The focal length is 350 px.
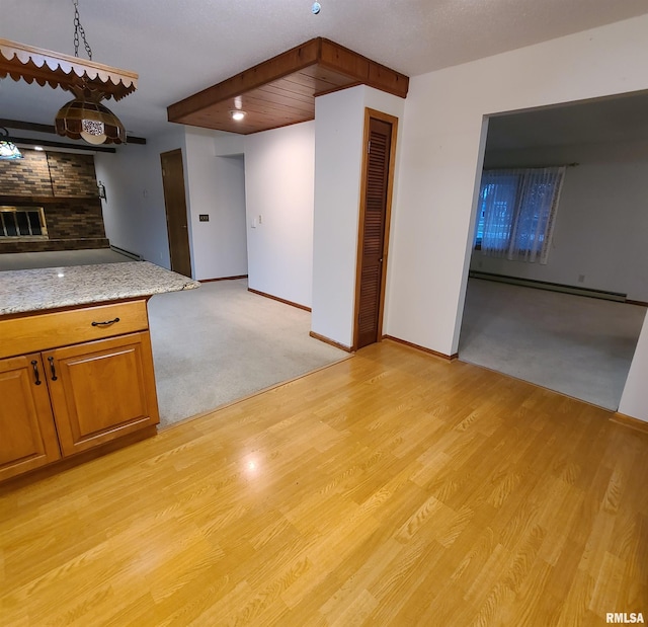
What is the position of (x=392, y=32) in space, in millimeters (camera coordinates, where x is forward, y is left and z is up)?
(2309, -448, 1838)

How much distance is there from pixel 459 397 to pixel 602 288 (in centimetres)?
490

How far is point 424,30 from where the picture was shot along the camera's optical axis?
2.26 metres

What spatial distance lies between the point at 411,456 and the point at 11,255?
1006 cm

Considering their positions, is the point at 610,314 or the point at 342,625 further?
the point at 610,314

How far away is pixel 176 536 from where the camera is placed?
150 cm

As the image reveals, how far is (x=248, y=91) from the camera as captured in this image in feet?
10.1

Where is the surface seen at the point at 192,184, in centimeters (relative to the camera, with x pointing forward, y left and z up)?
(556, 207, 203)

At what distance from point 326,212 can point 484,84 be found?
5.19 ft

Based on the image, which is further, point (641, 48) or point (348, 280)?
point (348, 280)

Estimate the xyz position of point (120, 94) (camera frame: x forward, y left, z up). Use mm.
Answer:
(2031, 1171, 1261)

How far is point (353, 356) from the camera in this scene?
11.1ft

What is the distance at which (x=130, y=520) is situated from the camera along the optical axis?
157cm

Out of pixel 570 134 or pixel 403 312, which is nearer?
pixel 403 312

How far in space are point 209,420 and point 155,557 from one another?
0.95 metres

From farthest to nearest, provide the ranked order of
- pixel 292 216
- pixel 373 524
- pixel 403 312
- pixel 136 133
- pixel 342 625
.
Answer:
pixel 136 133 > pixel 292 216 > pixel 403 312 > pixel 373 524 > pixel 342 625

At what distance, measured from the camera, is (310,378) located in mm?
2930

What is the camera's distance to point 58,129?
1854 millimetres

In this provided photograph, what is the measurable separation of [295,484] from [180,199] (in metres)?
5.38

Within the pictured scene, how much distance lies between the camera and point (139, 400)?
1991mm

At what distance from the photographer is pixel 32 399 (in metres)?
1.64

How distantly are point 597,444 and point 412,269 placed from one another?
196 cm

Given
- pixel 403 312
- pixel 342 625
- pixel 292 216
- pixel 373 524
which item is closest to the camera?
pixel 342 625
